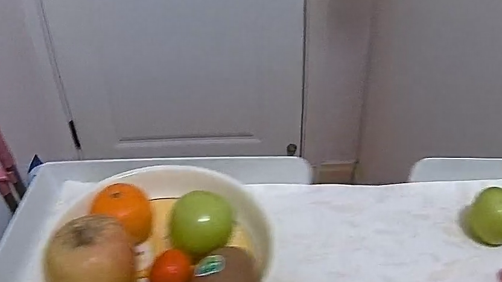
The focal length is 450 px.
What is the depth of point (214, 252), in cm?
33.7
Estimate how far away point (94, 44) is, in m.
1.219
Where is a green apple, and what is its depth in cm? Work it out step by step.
Location: (200, 225)
Edge pixels: (171, 237), (230, 206)
Apparent size = sqrt((230 - 171)^2 + (237 - 206)^2) = 67 px
Actual size: about 5.3 cm
Depth = focal length * actual size / apparent size = 450 * 5.3 / 67 = 35.6 cm
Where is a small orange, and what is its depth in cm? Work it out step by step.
Location: (126, 203)
Edge pixels: (100, 191), (151, 226)
Apparent size = sqrt((151 - 100)^2 + (226 - 191)^2) = 62 px
Actual size: about 5.4 cm
Depth = focal length * actual size / apparent size = 450 * 5.4 / 62 = 39.2 cm
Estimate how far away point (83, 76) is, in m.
1.291
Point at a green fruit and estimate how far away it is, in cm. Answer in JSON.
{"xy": [495, 211], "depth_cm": 35.8}
